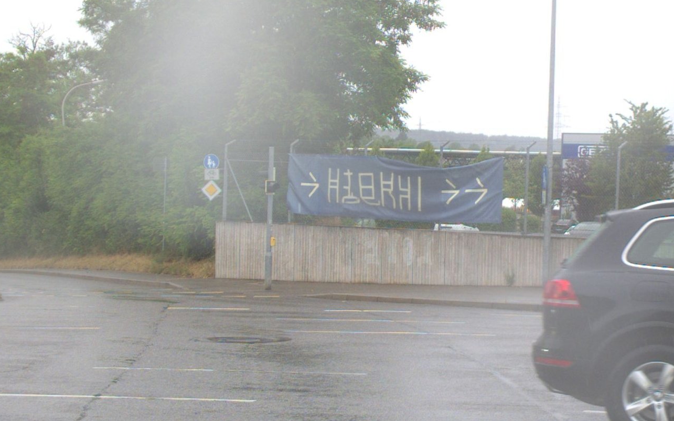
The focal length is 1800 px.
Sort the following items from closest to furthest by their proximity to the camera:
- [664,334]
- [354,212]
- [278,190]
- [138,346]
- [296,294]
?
1. [664,334]
2. [138,346]
3. [296,294]
4. [354,212]
5. [278,190]

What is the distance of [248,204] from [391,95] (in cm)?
494

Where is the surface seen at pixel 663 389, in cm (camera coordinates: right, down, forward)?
(220, 120, 1203)

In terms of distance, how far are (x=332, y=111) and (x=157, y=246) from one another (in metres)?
16.9

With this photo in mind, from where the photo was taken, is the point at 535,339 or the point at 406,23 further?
the point at 406,23

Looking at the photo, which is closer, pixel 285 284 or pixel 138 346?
pixel 138 346

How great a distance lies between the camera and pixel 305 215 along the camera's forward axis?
49240 mm

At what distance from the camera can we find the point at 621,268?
12.4m

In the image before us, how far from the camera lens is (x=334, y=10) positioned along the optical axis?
47.5 metres

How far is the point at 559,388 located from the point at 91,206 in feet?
196

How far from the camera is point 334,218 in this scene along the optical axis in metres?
49.2

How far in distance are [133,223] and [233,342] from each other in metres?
42.9

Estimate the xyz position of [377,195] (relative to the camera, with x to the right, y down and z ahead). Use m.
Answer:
(0.99, -0.36, 43.59)

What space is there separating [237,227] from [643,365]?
35229mm

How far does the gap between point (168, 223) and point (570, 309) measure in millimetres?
47805

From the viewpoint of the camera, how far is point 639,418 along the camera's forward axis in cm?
1206

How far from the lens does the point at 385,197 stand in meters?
43.5

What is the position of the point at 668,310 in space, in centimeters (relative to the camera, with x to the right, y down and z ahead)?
(223, 67, 1202)

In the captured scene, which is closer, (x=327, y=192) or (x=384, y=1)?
(x=327, y=192)

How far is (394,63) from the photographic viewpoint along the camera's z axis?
5119 cm

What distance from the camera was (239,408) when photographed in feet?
48.5

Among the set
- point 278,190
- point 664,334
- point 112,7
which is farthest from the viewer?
point 112,7

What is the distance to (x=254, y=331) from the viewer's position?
83.9 feet
